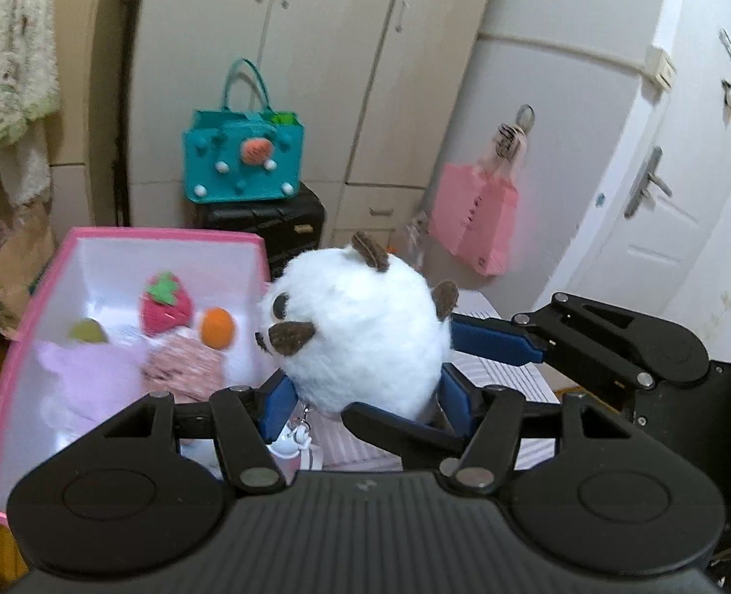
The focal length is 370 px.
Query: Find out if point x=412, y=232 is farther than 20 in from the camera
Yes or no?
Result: yes
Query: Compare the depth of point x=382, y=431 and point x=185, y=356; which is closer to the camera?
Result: point x=382, y=431
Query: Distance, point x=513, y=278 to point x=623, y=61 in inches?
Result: 26.4 in
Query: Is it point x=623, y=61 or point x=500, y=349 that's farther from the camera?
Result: point x=623, y=61
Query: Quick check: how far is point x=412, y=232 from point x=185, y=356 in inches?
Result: 45.0 in
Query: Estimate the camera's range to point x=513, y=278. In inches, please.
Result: 38.5 in
